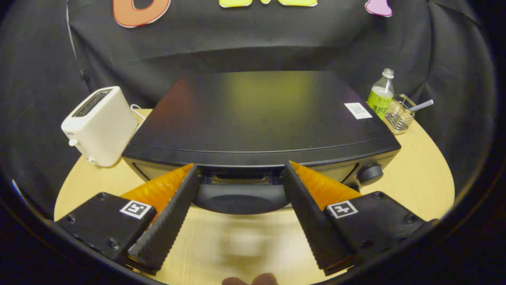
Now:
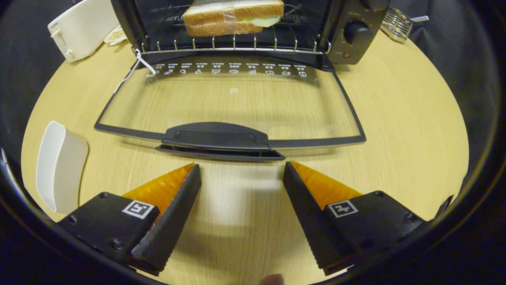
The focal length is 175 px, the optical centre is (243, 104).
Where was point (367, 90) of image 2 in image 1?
hidden
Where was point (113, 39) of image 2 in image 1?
hidden
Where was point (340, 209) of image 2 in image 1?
on the gripper
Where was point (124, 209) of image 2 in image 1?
on the gripper
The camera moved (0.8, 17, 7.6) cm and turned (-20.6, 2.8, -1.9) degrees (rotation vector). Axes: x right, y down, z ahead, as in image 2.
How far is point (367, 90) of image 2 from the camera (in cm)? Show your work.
In image 1: hidden, so can't triangulate
Estimated depth: about 20.7 cm
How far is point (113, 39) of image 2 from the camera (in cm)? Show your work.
In image 1: hidden, so can't triangulate
Estimated depth: about 29.1 cm
